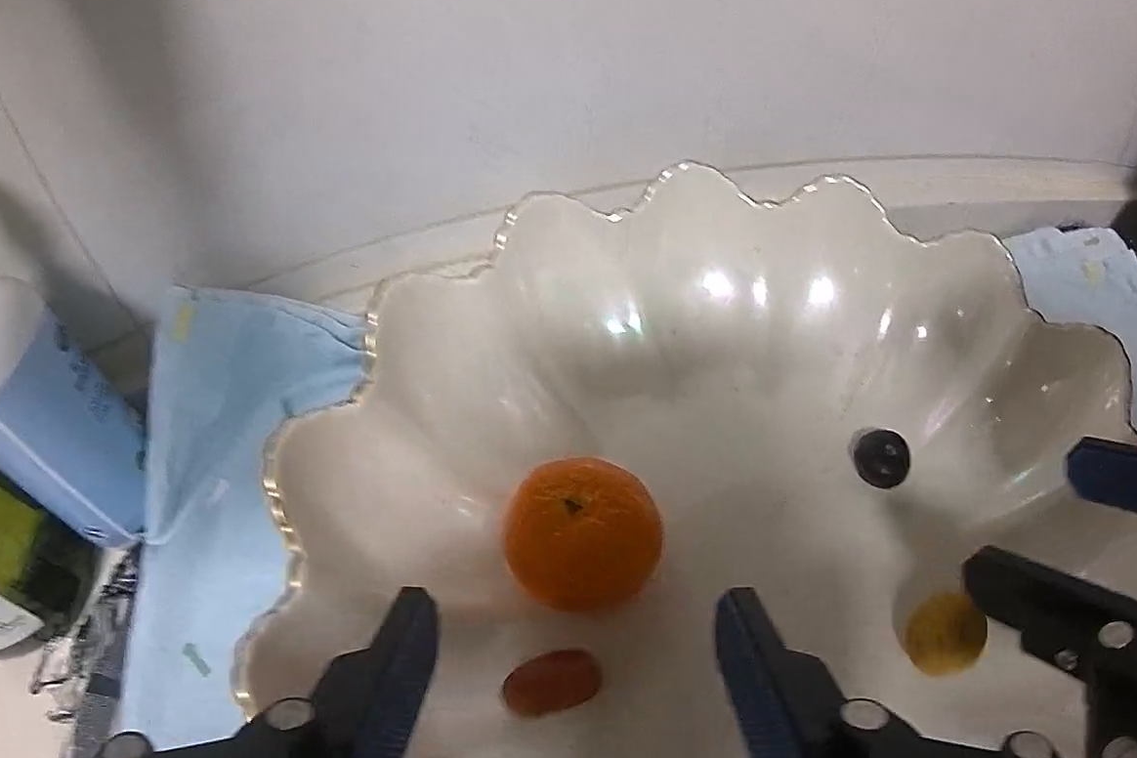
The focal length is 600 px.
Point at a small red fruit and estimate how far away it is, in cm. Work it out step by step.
Pixel: (552, 682)
Endpoints: (503, 699), (601, 666)
Size in the image = √((601 - 503)² + (699 - 666)²) = 103 px
Actual size ≈ 3.0 cm
Depth = focal length · actual size / size in the image = 600 · 3.0 / 103 = 17.5 cm
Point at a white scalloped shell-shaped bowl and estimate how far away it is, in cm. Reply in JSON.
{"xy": [779, 252], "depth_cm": 21.6}
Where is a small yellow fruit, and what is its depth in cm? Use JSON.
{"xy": [943, 633], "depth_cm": 14.2}
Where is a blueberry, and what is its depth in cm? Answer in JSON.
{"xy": [882, 457], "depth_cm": 19.2}
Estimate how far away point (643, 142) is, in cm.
21.3
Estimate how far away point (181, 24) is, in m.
0.123
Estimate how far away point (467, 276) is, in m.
0.197
